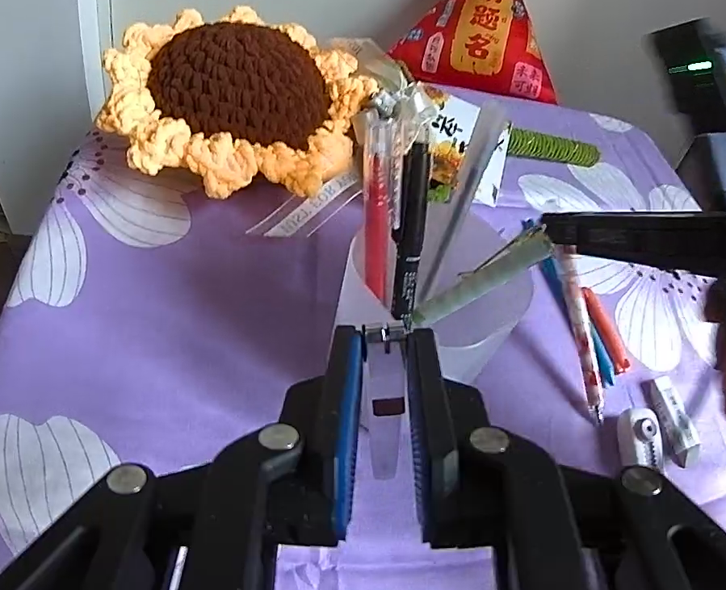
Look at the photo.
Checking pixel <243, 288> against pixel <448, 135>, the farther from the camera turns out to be pixel <448, 135>.
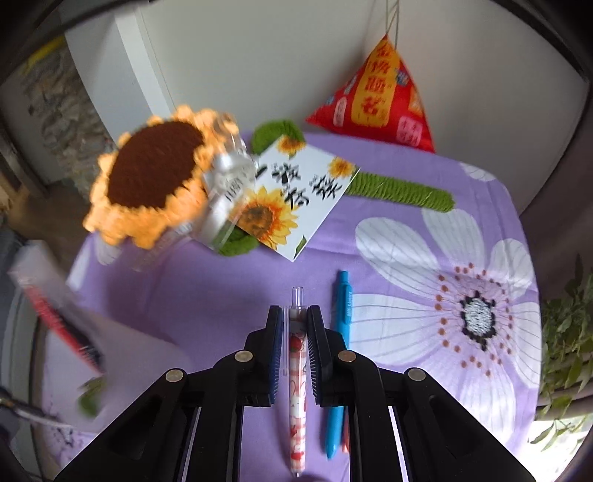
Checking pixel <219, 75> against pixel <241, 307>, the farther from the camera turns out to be pixel <219, 75>.
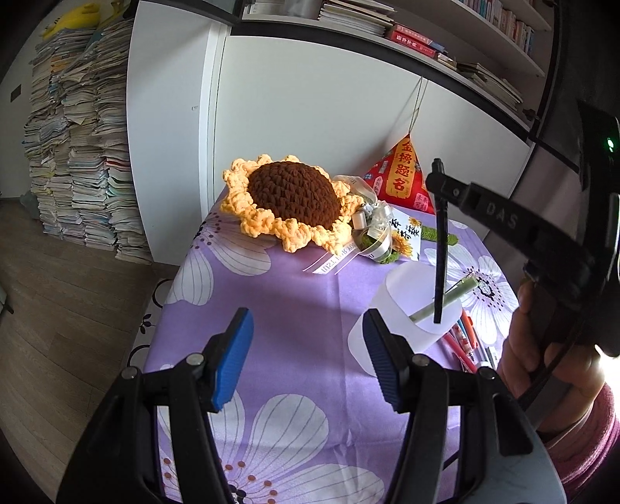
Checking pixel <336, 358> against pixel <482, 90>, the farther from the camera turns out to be pixel <482, 90>.
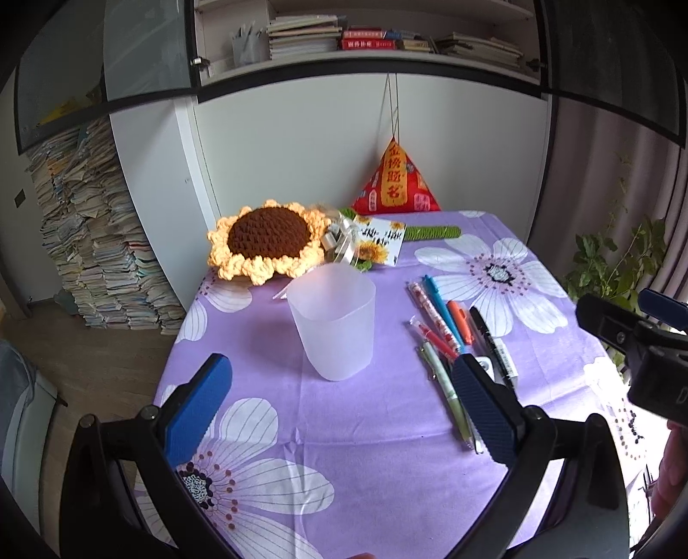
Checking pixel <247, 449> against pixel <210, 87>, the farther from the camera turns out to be pixel <210, 87>.
